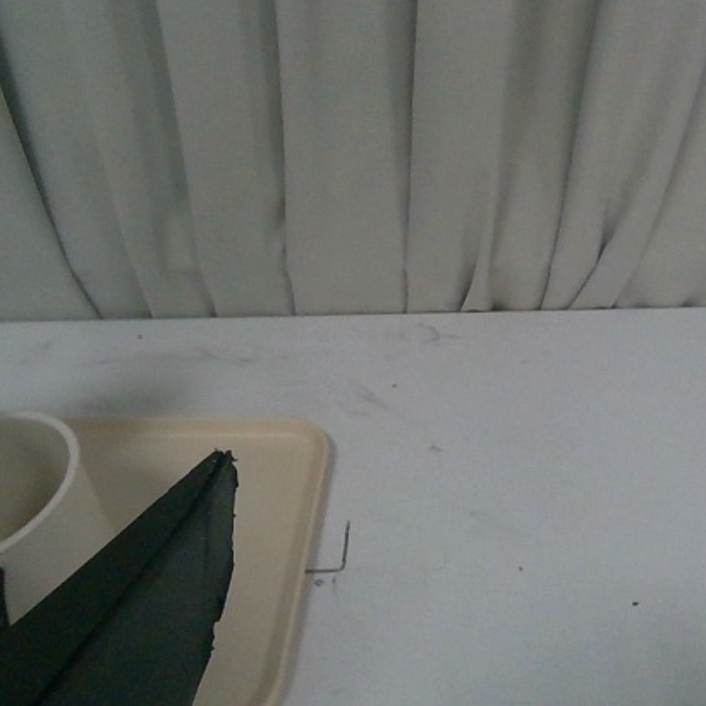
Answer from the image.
To point the jaws dead-on at the plate near [284, 569], how much should they move horizontally and vertically in the gripper's own frame? -> 0.093 m to the left / 0.259 m down
how far ahead of the gripper tips is the plate near [284, 569] along its axis -> 0.186 m
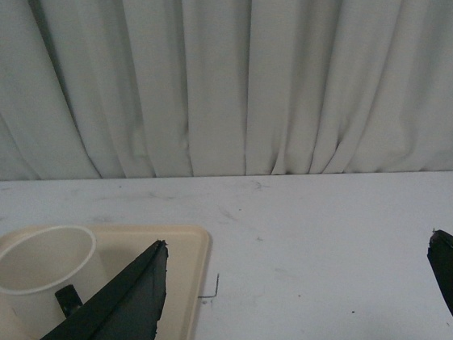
To point the jaws dead-on at the handle, how much should they move horizontally and vertically in the gripper's own frame? -> 0.186 m to the left / 0.186 m down
how far ahead of the gripper tips is the handle along its axis -> 0.121 m
